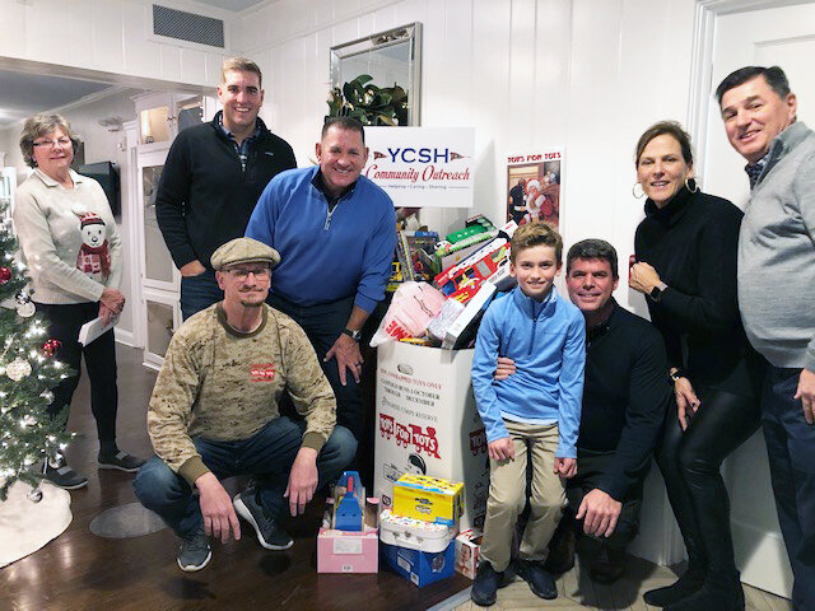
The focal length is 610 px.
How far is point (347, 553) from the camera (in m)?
2.102
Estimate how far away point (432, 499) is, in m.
2.049
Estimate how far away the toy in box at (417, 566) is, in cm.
207.4
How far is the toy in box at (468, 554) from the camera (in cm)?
213.5
